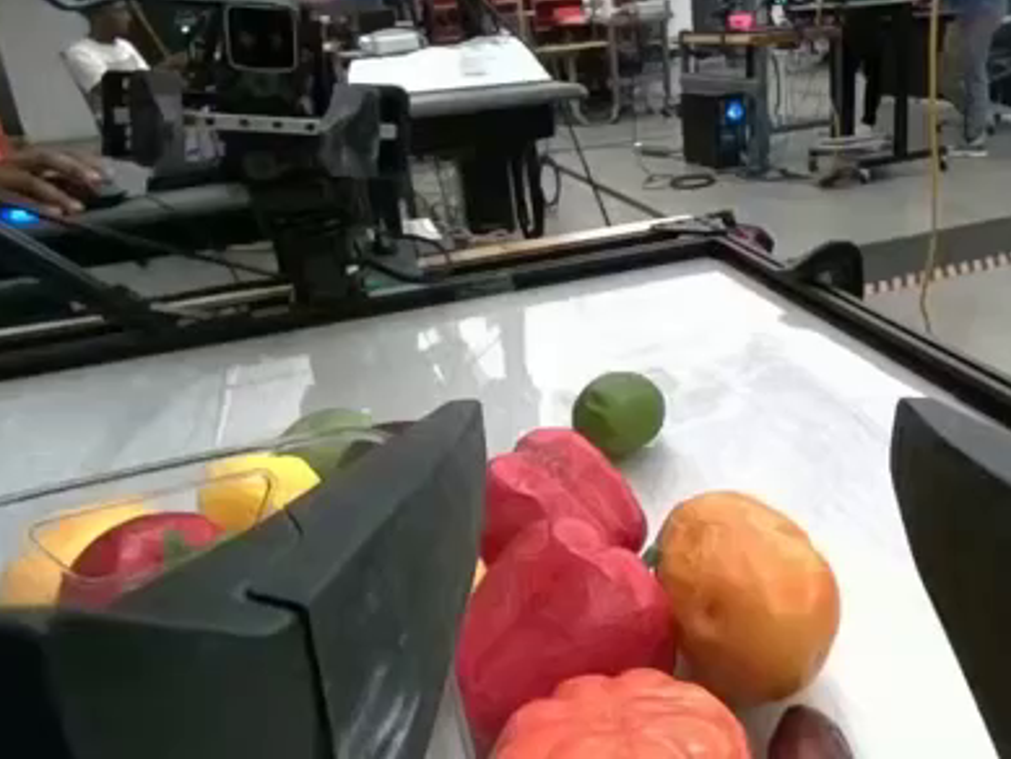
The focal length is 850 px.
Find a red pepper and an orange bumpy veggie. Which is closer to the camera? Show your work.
Red pepper: pixel (552, 482), depth ≈ 35.6 cm
Orange bumpy veggie: pixel (638, 716), depth ≈ 22.7 cm
Comparison: 22.7 < 35.6
Closer: orange bumpy veggie
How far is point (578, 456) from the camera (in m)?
0.369
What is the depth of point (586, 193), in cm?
518.1
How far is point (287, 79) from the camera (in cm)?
58.5
